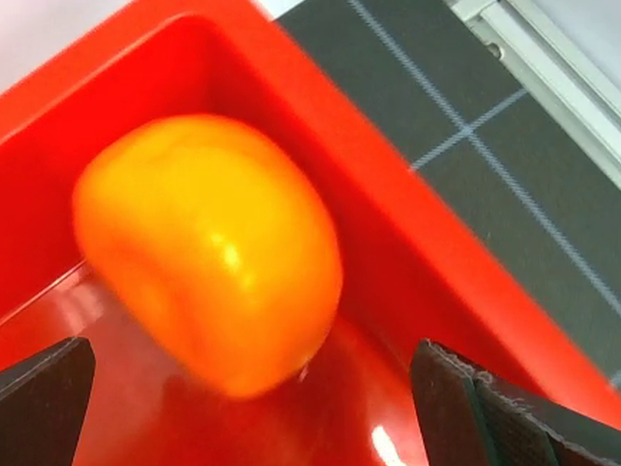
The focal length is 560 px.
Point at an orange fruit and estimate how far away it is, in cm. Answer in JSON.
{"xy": [207, 231], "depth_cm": 13.5}
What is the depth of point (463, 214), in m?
0.22
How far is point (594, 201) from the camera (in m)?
0.21
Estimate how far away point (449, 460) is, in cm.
12.1
